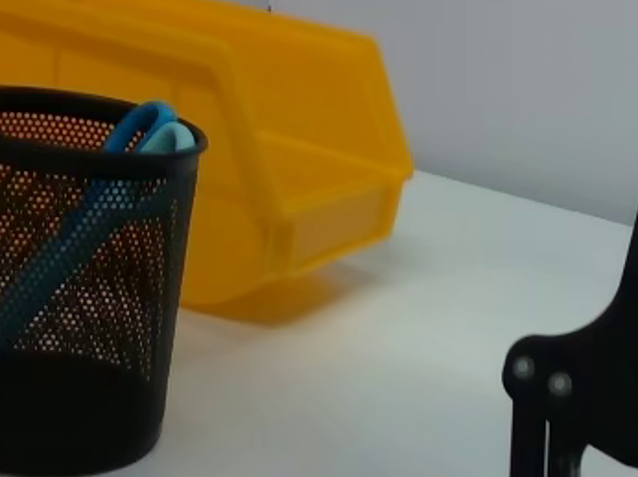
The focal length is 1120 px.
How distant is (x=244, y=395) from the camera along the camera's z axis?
1.404ft

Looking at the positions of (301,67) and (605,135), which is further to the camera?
(605,135)

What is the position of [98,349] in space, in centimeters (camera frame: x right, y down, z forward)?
(-6.7, 3.4, 34.1)

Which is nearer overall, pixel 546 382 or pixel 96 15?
pixel 546 382

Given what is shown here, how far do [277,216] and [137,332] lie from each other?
0.12 m

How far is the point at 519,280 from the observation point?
2.073 ft

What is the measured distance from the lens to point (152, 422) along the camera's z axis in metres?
0.37

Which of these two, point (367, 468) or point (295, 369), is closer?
point (367, 468)

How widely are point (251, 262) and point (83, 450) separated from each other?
0.14m

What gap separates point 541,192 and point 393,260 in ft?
0.86

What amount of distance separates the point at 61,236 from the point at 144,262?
2.7 centimetres

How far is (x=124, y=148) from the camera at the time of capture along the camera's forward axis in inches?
15.06

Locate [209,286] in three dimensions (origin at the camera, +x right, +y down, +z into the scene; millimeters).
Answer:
(-48, 21, 488)

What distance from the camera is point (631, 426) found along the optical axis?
24.5 centimetres

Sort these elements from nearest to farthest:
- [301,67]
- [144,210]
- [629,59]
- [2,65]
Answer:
[144,210] → [2,65] → [301,67] → [629,59]

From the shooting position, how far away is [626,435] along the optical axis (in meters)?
0.25

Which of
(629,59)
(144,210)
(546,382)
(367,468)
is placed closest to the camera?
(546,382)

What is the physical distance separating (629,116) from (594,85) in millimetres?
34

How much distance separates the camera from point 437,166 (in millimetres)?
886

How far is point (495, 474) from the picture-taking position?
1.312 feet

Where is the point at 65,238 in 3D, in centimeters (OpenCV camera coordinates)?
(-7.2, 0.0, 32.4)

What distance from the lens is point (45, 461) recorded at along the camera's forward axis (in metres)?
0.34

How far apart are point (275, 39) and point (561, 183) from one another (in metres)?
0.34
